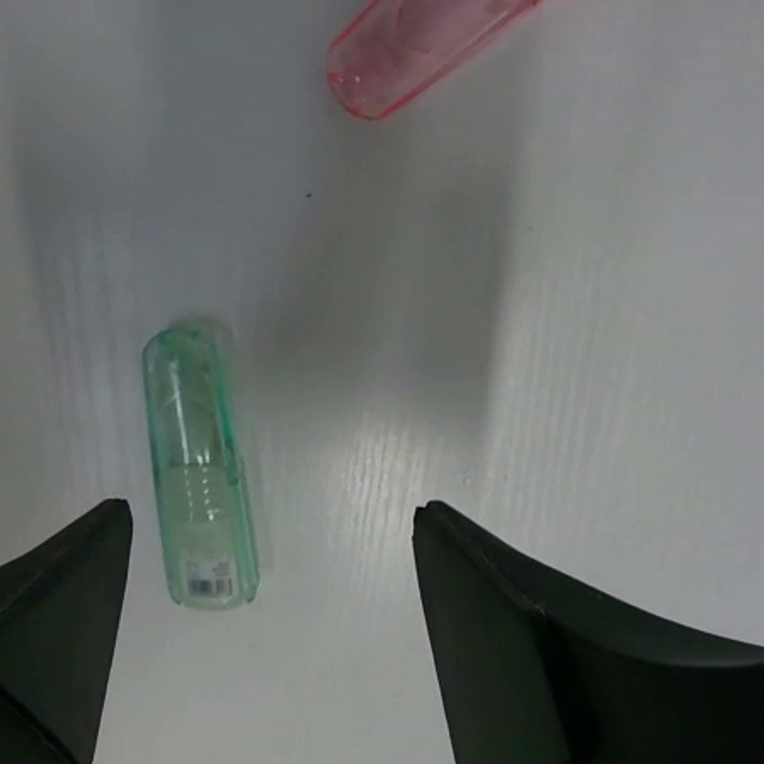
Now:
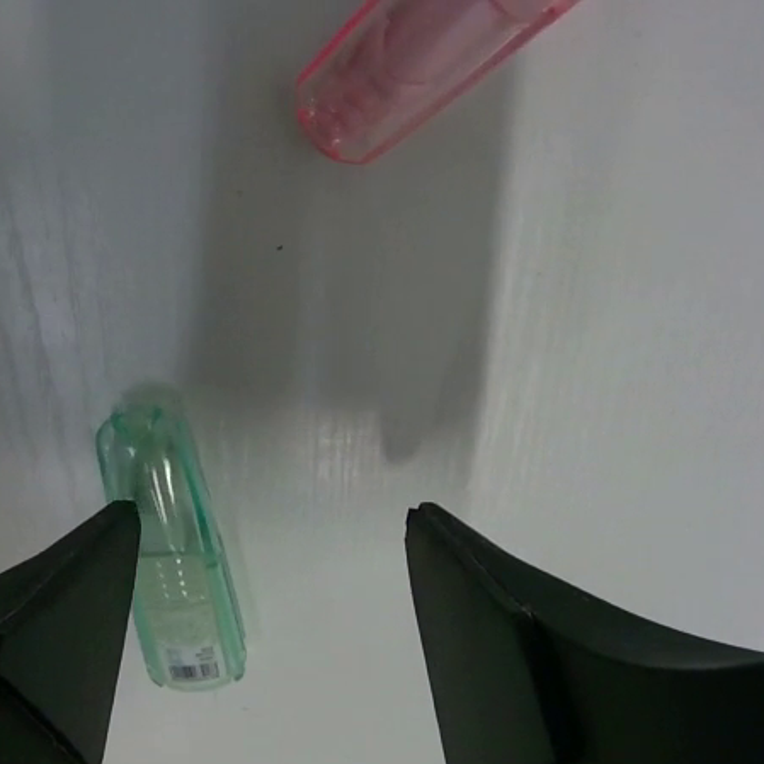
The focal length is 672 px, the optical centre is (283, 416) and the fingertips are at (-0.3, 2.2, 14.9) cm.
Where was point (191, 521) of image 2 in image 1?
[218, 437]
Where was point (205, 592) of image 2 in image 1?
[225, 507]
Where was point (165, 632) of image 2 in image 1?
[187, 543]
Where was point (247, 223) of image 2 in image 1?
[282, 172]
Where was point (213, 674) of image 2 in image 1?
[227, 591]
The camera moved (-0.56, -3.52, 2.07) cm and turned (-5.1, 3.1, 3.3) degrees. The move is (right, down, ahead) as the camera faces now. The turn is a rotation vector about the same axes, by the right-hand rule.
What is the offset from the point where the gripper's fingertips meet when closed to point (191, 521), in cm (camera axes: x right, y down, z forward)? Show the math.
Match in image 1: (218, 437)
Lens distortion: small
Corrected for the turn = (218, 437) rotated by (5.1, -3.1, -3.3) degrees = (181, 382)
Shift in y = 382 - 521 = -139 px
Pixels from centre = 382 - 416 = -34 px
Depth = (focal length * move down - pixels from centre * move ahead) / shift = (672 * (-3.52) - (-34) * 2.07) / (-139) = (-2365.44 - (-70.38)) / (-139) = -2295.06 / (-139) = 16.5 cm
Right of the camera = (x - centre x) * depth / focal length = (191 - 283) * 16.5 / 672 = -2.3 cm
Down from the camera = (y - centre y) * depth / focal length = (521 - 416) * 16.5 / 672 = 2.6 cm
From the fingertips = (right, down, depth) - fingertips = (-2.3, 2.6, 16.5) - (-0.3, 2.2, 14.9) = (-2.0, 0.4, 1.6) cm
Is that point where the fingertips would close? maybe
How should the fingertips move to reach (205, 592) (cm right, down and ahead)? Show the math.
Match in image 1: (225, 507)
Lens distortion: small
Corrected for the turn = (225, 507) rotated by (5.1, -3.1, -3.3) degrees = (192, 451)
Shift in y = 451 - 592 = -141 px
Pixels from centre = 451 - 416 = 35 px
Depth = (focal length * move down - pixels from centre * move ahead) / shift = (672 * (-3.52) - 35 * 2.07) / (-141) = (-2365.44 - 72.45) / (-141) = -2437.89 / (-141) = 17.3 cm
Right of the camera = (x - centre x) * depth / focal length = (205 - 283) * 17.3 / 672 = -2.0 cm
Down from the camera = (y - centre y) * depth / focal length = (592 - 416) * 17.3 / 672 = 4.5 cm
From the fingertips = (right, down, depth) - fingertips = (-2.0, 4.5, 17.3) - (-0.3, 2.2, 14.9) = (-1.7, 2.3, 2.4) cm
Is that point where the fingertips would close? no
